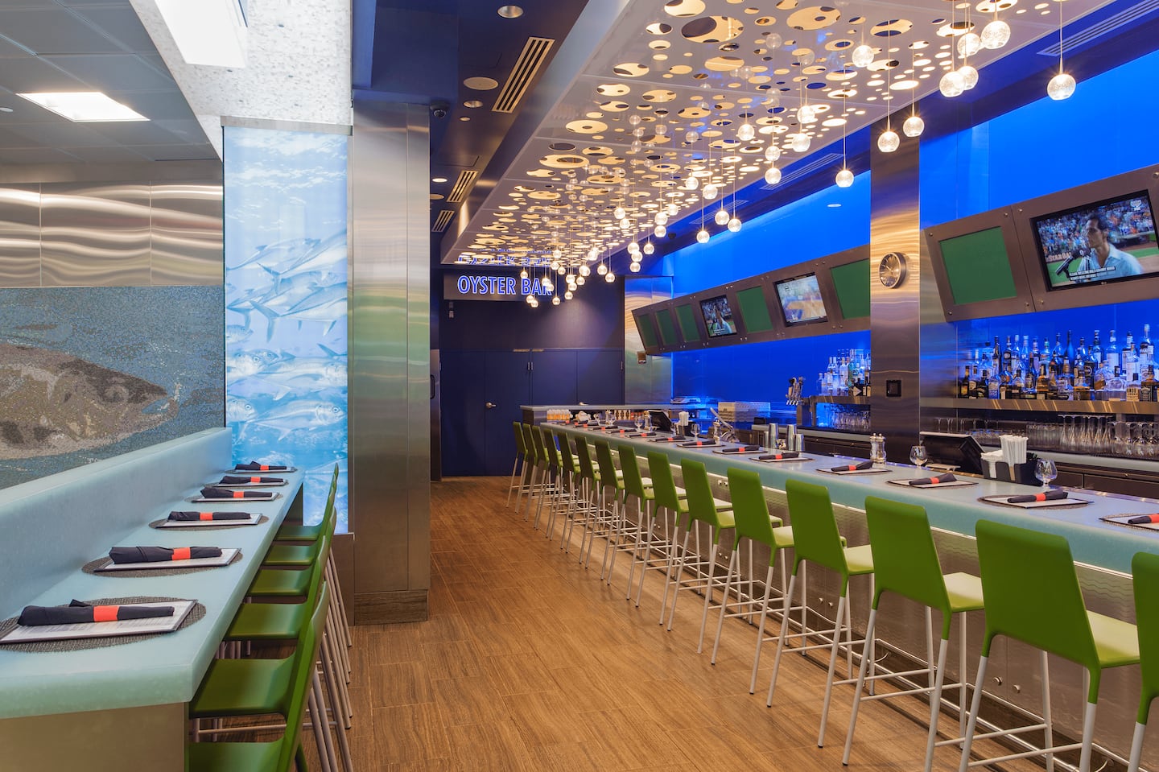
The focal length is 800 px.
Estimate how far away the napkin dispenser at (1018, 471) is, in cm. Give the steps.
Endpoints: (982, 471), (1036, 469)
True size ≈ 25.5 cm
Apparent size = √((1036 − 982)² + (471 − 469)²) = 54 px
Distance = focal length × true size / apparent size = 800 × 25.5 / 54 = 377.8 cm
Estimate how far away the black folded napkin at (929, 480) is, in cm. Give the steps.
Endpoints: (908, 484), (955, 476)
True size ≈ 22.9 cm
Apparent size = √((955 − 908)² + (484 − 476)²) = 48 px
Distance = focal length × true size / apparent size = 800 × 22.9 / 48 = 381.7 cm
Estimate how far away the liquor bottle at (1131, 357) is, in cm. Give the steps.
Endpoints: (1128, 332), (1132, 381)
True size ≈ 31.2 cm
Apparent size = √((1132 − 1128)² + (381 − 332)²) = 49 px
Distance = focal length × true size / apparent size = 800 × 31.2 / 49 = 509.4 cm
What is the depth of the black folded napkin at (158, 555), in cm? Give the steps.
Endpoints: (109, 555), (221, 555)
True size ≈ 33.5 cm
Apparent size = 221 − 109 = 112 px
Distance = focal length × true size / apparent size = 800 × 33.5 / 112 = 239.3 cm
